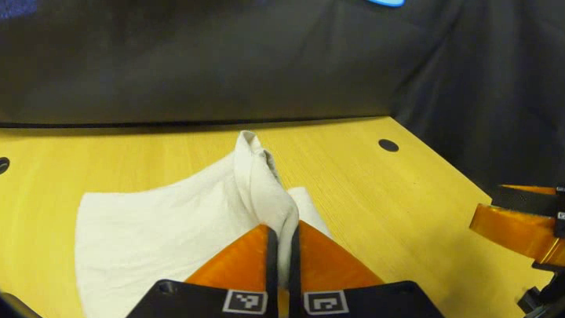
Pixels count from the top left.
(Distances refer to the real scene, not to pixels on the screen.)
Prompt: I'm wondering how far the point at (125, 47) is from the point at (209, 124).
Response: 9.2 in.

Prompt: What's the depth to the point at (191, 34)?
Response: 12.1 in.

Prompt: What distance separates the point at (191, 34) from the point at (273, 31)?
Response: 5.1 in.

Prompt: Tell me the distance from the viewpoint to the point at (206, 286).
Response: 3.2 in.

